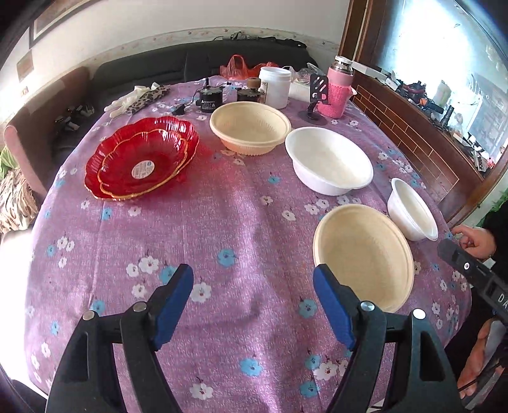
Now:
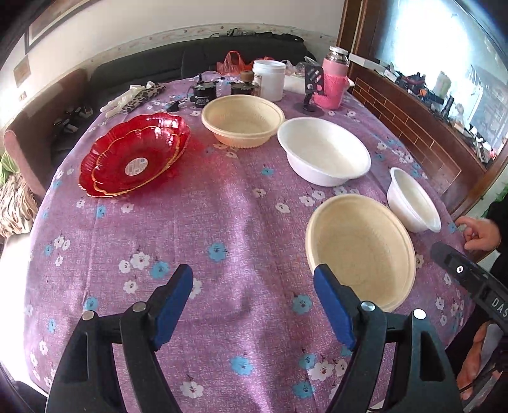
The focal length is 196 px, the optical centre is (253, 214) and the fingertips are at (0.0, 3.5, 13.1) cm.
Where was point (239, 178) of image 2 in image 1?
[247, 185]
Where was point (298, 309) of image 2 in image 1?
[304, 313]
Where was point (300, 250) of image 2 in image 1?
[306, 256]
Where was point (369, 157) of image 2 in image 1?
[371, 168]
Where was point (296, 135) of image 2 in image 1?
[302, 145]
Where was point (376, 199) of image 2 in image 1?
[377, 208]
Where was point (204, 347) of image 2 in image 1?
[214, 349]
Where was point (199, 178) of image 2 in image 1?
[207, 184]
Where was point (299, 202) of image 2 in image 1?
[305, 211]
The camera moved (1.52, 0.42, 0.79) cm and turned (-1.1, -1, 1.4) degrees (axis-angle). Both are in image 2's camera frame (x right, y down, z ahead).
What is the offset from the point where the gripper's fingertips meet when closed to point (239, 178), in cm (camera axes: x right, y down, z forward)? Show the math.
In image 1: (247, 185)
Lens distortion: small
Without the rotation = (247, 185) rotated by (1.1, 1, -1.4) degrees = (250, 181)
Parallax in x = 250 - 239 = 11 px
Pixels from centre = 250 - 253 = -3 px
Depth = (focal length * move right - pixels from centre * move ahead) / parallax = (196 * 1.52 - (-3) * 0.79) / 11 = (297.92 - (-2.37)) / 11 = 300.29 / 11 = 27.3 cm
Right of the camera = (x - centre x) * depth / focal length = (239 - 253) * 27.3 / 196 = -1.9 cm
Down from the camera = (y - centre y) * depth / focal length = (178 - 214) * 27.3 / 196 = -5.0 cm
Offset = (right, down, depth) - fingertips = (-1.9, -5.0, 27.3) - (0.0, 3.5, 13.1) = (-1.9, -8.5, 14.2) cm
Would the fingertips close on that exact spot? no
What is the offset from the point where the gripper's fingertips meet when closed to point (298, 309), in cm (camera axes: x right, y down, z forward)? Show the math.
In image 1: (304, 313)
Lens distortion: too large to triangulate
Depth by eye: about 18.4 cm
Right of the camera: about 4.7 cm
Down from the camera: about 10.0 cm
Offset = (right, down, depth) - fingertips = (4.7, 10.0, 18.4) - (0.0, 3.5, 13.1) = (4.7, 6.5, 5.3) cm
Would the fingertips close on that exact spot? no
